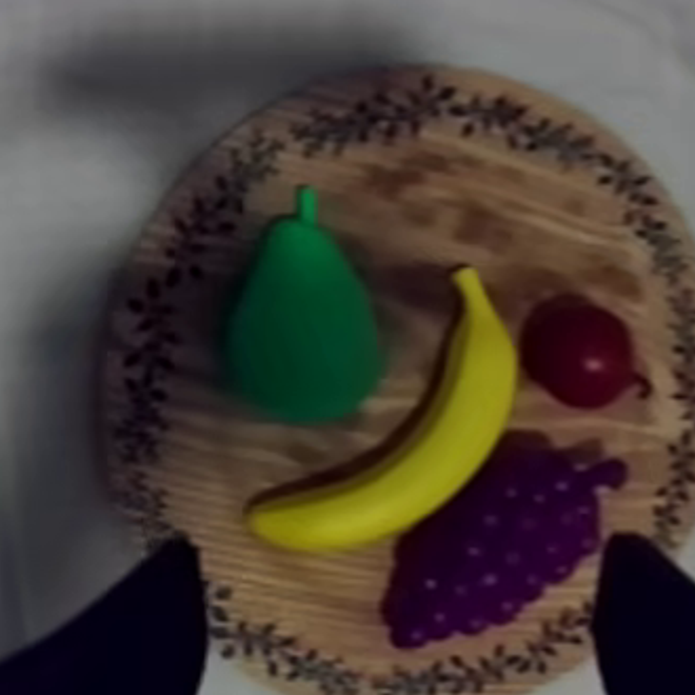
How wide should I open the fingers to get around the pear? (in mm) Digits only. 57
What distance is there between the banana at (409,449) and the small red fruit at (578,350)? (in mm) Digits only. 84
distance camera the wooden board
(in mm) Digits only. 326
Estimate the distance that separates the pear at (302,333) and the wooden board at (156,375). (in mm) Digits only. 69
